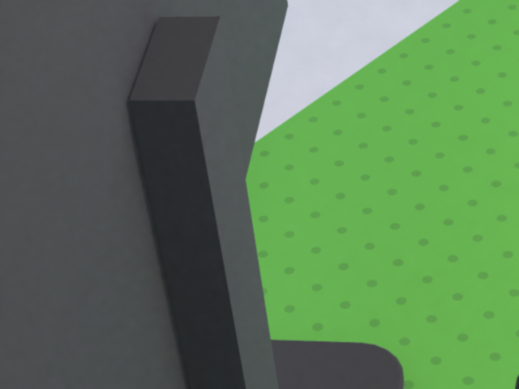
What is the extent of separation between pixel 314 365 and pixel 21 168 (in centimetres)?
39.0

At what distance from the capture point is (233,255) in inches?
24.42

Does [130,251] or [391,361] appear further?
[391,361]

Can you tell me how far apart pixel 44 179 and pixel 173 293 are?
0.534 feet

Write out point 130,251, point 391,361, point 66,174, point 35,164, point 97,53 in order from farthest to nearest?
point 391,361, point 130,251, point 97,53, point 66,174, point 35,164

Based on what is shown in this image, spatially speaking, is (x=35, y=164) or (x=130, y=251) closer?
(x=35, y=164)

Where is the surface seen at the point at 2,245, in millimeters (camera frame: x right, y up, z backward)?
(-74, -15, -428)

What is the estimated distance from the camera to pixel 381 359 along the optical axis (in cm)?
80.5

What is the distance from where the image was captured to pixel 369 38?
2611mm

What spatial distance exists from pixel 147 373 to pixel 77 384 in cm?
9.0

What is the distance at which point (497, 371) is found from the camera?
0.80 m

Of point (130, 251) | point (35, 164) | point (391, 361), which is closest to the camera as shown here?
point (35, 164)

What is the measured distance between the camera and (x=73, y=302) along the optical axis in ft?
1.62

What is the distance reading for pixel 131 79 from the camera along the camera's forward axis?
56.0 cm

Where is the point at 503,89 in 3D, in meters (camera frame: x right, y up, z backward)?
(0.163, 0.070, -0.991)

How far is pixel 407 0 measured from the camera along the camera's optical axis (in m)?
2.69

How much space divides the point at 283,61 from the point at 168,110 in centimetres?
204.7

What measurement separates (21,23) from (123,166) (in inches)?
4.66

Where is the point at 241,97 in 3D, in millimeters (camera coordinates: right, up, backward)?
(-9, 50, -763)

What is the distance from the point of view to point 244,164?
0.77 m

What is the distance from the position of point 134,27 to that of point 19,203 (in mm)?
140

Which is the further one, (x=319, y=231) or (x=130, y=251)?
(x=319, y=231)

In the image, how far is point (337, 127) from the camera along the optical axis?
0.98m
